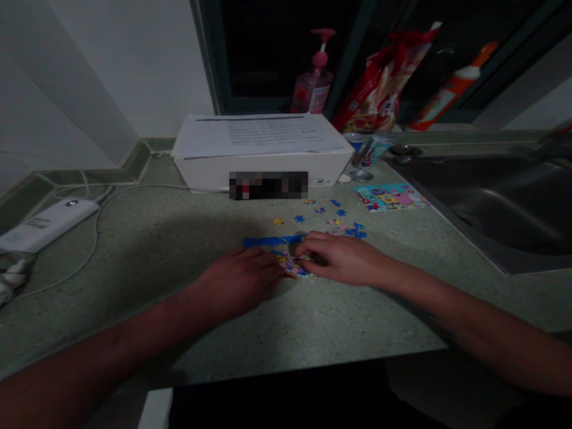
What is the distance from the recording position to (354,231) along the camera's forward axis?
0.382 metres

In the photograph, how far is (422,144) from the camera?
0.664m

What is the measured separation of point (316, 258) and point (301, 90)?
51.8 centimetres

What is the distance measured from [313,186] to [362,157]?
18.8cm

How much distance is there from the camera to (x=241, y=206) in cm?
39.8

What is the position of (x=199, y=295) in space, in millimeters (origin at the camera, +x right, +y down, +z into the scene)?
(-100, 124, 204)

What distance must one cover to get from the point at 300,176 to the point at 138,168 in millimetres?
405

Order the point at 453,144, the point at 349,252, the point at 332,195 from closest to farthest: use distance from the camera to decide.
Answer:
the point at 349,252 → the point at 332,195 → the point at 453,144

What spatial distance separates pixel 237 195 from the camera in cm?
38.7

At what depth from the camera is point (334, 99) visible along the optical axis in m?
0.593

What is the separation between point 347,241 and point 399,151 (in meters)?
0.507

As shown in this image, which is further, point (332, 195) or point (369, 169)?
point (369, 169)

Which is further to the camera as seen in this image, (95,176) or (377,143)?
(377,143)

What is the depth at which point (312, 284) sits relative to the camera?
0.985ft

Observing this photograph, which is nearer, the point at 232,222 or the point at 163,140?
the point at 232,222

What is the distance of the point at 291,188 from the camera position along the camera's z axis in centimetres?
40.4

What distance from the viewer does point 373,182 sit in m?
0.503

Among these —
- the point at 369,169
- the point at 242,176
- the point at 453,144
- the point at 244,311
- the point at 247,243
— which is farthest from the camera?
the point at 453,144

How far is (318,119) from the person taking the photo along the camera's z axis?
1.510ft

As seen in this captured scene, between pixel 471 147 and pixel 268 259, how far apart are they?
0.859 metres

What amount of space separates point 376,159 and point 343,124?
198mm

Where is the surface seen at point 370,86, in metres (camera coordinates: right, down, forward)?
(0.207, -0.418, 0.476)

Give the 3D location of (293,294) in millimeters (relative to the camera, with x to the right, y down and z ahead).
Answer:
(10, 160, 285)
